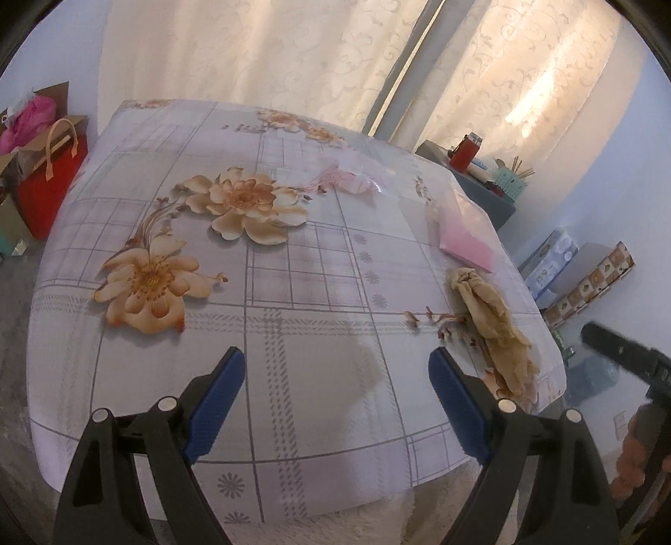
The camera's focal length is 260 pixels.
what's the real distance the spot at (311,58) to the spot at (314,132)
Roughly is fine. 59 cm
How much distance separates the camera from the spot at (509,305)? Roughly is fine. 29 cm
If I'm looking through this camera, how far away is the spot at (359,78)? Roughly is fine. 80 cm
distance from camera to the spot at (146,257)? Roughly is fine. 15 cm
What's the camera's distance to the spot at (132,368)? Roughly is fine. 11 cm
